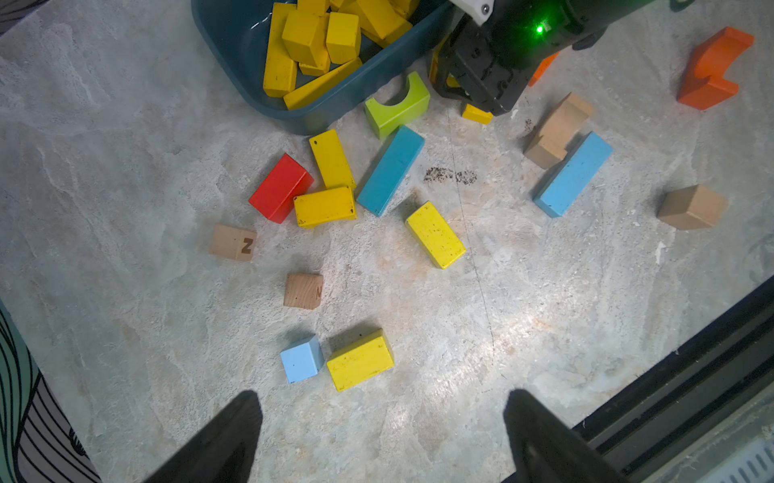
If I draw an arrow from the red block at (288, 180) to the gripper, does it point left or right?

Right

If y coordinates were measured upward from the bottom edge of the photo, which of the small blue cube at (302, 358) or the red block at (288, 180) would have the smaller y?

The small blue cube

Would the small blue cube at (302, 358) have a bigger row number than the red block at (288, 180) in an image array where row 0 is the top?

Yes

